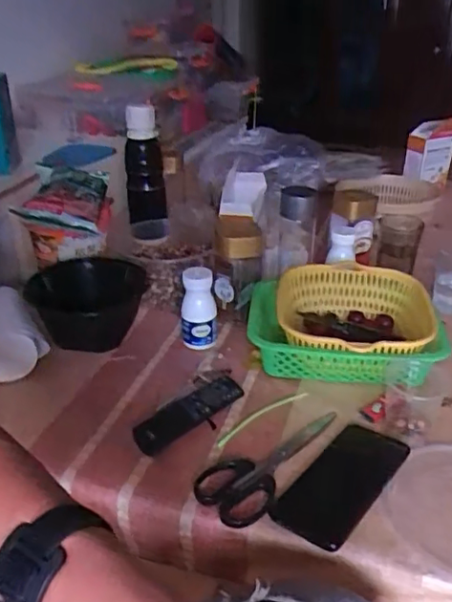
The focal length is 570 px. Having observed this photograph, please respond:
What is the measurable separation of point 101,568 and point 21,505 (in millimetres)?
65

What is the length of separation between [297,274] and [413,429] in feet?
0.984

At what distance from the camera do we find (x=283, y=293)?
840 mm

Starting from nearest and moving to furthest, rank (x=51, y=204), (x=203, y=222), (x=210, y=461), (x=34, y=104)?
1. (x=210, y=461)
2. (x=51, y=204)
3. (x=203, y=222)
4. (x=34, y=104)

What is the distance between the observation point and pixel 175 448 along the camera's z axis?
24.45 inches

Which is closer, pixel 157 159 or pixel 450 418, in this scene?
pixel 450 418

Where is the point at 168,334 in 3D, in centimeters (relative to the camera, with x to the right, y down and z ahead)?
(-8.2, 4.9, 83.0)

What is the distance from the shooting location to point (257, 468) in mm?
595

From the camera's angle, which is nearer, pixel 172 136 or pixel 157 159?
pixel 157 159

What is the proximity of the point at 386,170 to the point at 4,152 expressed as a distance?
784 millimetres

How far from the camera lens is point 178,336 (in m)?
0.828

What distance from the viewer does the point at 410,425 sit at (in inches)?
24.23

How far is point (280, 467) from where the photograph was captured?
1.956 feet

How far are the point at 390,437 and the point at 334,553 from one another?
15.9cm

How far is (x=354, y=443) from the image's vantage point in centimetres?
72.8

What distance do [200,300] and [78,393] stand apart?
0.193 metres

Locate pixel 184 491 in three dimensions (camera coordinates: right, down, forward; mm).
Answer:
(-41, 190, 578)

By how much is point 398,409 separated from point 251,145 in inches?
29.35

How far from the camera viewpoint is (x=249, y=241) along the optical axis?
78.1 centimetres

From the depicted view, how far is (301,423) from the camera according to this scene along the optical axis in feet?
2.185

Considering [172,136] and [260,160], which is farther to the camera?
[172,136]

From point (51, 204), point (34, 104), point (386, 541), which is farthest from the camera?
point (34, 104)

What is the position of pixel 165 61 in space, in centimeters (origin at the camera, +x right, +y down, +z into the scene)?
(-18.3, -73.0, 173.9)
